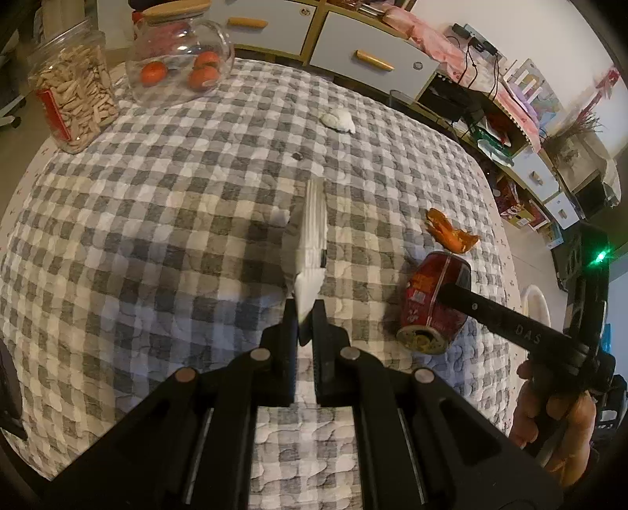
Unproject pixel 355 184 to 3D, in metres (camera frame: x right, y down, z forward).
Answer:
(0.055, -0.066, 0.248)

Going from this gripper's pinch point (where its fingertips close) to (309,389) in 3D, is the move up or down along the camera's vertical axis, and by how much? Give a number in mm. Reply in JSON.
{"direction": "down", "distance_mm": 69}

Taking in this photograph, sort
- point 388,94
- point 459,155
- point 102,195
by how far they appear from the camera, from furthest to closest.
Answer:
point 388,94 → point 459,155 → point 102,195

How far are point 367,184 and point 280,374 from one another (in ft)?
0.751

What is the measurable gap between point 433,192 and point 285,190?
0.203 m

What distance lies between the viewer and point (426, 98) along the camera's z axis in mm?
625

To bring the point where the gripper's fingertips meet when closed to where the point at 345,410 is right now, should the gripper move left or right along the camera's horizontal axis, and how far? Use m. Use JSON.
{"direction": "right", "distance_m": 0.033}

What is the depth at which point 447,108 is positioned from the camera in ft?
2.074

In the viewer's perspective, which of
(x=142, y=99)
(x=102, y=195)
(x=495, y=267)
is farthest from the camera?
(x=495, y=267)

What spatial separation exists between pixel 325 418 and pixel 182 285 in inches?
5.69

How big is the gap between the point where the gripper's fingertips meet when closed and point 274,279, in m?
0.052

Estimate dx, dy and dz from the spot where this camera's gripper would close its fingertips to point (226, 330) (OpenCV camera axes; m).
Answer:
(-0.053, 0.023, 0.023)

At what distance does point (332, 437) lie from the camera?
14.1cm

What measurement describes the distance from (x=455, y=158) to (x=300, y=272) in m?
0.403

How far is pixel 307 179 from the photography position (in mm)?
227

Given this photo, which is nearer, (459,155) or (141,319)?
(141,319)

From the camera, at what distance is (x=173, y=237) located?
6.63 inches

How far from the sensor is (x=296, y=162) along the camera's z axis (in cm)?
23.2

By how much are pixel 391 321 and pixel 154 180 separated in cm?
24.8

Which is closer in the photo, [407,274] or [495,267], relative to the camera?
[407,274]

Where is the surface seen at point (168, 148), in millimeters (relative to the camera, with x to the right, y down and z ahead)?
(-134, -97, 199)

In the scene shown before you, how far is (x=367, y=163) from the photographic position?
268 mm

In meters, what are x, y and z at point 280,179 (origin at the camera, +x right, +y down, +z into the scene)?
(-0.022, -0.062, 0.217)

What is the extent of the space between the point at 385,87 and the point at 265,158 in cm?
64.0

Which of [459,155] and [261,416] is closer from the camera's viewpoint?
[261,416]

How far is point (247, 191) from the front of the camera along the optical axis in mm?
202

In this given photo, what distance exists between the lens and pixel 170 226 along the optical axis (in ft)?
0.561
